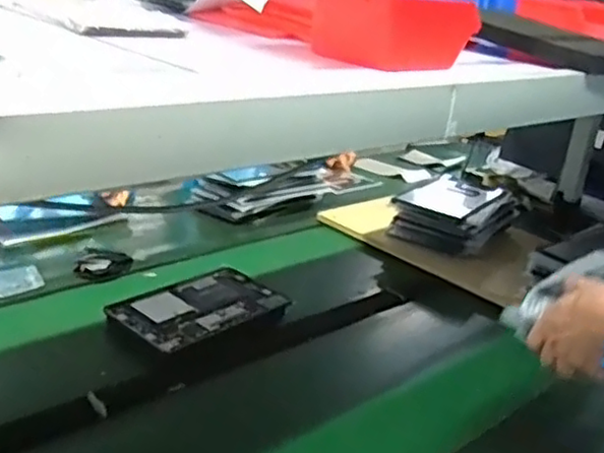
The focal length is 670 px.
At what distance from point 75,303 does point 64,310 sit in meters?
0.03

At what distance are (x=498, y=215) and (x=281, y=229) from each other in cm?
46.5

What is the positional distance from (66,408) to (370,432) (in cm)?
38.1

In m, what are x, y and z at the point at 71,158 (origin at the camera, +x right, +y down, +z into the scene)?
(-0.126, -0.037, 0.369)

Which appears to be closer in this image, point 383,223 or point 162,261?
point 162,261

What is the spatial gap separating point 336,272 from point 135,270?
0.37m

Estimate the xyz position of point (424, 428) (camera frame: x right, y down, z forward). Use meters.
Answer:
(0.158, 0.261, 0.876)

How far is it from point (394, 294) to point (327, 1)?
0.70 metres

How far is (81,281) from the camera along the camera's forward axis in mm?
1124

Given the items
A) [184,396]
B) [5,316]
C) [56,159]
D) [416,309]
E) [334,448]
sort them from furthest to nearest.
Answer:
[416,309] → [5,316] → [184,396] → [334,448] → [56,159]

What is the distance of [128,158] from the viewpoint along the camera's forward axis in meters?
0.39

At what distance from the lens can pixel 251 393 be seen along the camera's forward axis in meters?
0.96

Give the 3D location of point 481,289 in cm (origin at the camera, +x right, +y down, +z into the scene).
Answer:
(32.5, 11.5, 122.6)

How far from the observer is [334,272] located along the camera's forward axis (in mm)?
1300

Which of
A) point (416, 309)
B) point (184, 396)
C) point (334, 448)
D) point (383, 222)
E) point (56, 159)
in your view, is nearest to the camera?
point (56, 159)

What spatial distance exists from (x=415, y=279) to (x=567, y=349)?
0.56 metres

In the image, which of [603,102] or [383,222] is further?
[383,222]

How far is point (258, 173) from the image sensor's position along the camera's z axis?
1537 mm

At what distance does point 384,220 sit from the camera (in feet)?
4.71

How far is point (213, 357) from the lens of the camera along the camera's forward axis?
979 mm

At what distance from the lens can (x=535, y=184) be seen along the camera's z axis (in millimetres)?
1830

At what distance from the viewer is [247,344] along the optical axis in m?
1.02

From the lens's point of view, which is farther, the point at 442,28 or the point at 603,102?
the point at 603,102
